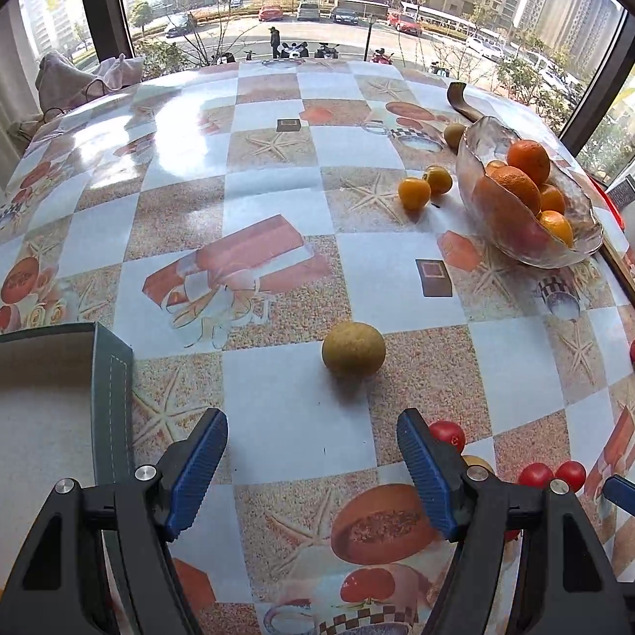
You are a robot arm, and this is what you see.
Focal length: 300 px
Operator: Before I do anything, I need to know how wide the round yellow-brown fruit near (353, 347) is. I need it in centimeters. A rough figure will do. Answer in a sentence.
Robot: The round yellow-brown fruit near (353, 347) has a width of 3 cm.
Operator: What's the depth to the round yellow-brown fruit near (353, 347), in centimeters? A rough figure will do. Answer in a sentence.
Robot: The round yellow-brown fruit near (353, 347) sits 12 cm from the camera.
